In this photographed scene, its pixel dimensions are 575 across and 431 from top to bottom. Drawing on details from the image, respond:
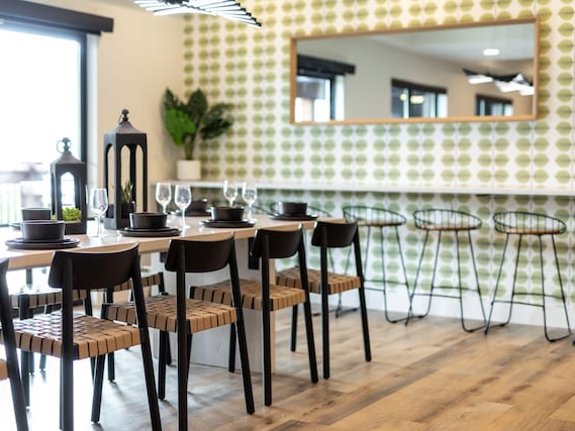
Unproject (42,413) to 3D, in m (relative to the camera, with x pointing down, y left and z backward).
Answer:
(0.87, 1.07, -3.64)

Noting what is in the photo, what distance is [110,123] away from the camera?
6.56 m

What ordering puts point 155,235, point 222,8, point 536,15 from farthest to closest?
point 536,15
point 222,8
point 155,235

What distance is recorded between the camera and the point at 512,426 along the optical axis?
3.51 m

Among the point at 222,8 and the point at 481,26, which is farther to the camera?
the point at 481,26

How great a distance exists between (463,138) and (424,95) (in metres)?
0.44

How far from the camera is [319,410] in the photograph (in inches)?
146

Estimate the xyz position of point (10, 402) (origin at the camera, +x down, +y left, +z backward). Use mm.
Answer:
(859, 1272, -3815)

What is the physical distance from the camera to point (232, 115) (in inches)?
281

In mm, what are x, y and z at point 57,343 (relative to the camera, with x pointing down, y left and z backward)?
(458, 822, -2962)

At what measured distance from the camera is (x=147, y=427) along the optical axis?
344 centimetres

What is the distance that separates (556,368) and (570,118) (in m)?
1.99

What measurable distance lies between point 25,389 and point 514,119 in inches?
150

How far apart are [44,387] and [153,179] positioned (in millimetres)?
3224

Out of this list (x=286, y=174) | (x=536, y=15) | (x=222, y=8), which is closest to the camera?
(x=222, y=8)

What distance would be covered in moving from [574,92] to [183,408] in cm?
377

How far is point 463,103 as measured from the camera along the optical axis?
19.9 ft

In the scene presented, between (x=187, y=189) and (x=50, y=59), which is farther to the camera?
(x=50, y=59)

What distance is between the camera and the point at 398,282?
6.40m

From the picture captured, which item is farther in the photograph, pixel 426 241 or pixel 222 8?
pixel 426 241

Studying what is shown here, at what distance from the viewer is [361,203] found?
21.4 feet

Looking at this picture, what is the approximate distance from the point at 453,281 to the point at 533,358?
4.73 ft

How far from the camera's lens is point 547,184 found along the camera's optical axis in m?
5.86
